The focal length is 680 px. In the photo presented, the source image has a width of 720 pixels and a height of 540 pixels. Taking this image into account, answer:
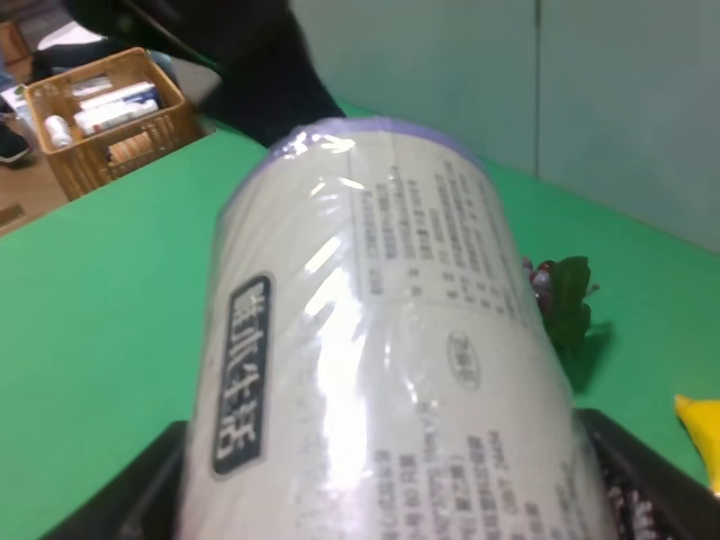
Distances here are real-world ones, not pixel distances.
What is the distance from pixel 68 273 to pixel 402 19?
1.386 feet

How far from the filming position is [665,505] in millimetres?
99

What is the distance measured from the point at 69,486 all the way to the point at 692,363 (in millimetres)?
449

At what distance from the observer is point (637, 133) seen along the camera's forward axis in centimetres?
56.3

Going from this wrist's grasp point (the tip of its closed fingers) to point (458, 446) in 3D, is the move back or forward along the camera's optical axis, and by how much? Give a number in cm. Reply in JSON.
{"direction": "back", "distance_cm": 2.4}

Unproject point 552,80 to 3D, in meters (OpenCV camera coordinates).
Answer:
(0.166, -0.168, 0.599)

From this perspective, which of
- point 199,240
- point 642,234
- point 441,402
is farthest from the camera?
point 199,240

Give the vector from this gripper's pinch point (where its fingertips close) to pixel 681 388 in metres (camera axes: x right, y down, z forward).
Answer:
(0.217, 0.049, 0.356)

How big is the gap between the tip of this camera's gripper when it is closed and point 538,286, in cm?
37.9

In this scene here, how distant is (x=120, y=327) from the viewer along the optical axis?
0.609m

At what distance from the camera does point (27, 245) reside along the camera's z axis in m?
0.729

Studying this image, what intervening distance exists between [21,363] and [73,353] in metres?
0.045

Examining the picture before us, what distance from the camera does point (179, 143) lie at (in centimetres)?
122.3

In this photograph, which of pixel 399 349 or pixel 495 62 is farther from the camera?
pixel 495 62

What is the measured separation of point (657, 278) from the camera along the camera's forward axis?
1.846 feet

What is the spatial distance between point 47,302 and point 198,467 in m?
0.622

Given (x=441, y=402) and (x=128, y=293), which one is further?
(x=128, y=293)

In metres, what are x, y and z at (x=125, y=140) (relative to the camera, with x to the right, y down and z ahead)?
(-0.400, -0.226, 1.170)

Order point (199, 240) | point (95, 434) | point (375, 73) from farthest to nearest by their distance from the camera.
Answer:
point (375, 73)
point (199, 240)
point (95, 434)

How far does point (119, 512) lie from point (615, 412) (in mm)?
437

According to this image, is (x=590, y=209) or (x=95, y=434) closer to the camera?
(x=95, y=434)

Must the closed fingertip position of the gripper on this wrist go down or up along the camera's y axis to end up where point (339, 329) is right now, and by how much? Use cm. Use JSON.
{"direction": "up", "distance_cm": 2.1}

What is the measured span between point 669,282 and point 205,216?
45.1 cm

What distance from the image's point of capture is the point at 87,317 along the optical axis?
626 mm

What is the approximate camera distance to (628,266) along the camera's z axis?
1.896ft

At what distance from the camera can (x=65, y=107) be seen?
133.0 centimetres

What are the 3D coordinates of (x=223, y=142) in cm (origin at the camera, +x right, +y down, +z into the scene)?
(-16.9, -16.1, 84.1)
